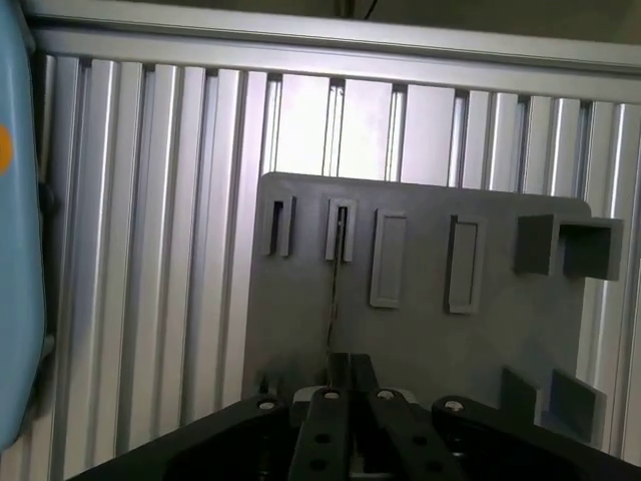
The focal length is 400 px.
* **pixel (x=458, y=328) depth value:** 0.242 meters
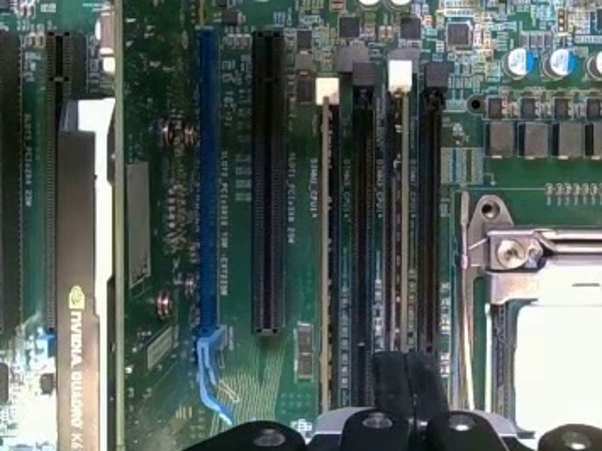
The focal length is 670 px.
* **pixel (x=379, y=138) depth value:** 0.198 meters
